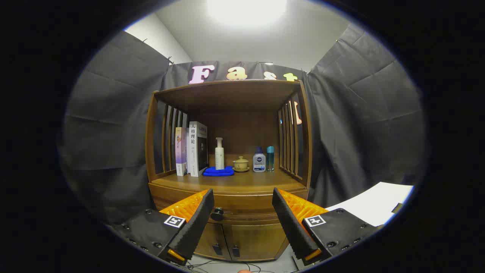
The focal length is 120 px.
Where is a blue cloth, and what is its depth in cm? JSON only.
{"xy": [211, 171], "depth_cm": 51.6}
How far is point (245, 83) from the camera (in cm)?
37.4
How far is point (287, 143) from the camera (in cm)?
52.6
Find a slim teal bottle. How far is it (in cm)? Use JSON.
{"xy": [270, 150], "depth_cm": 59.3}
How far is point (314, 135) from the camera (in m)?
1.134
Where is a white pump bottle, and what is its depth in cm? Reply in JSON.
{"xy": [219, 150], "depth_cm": 58.5}
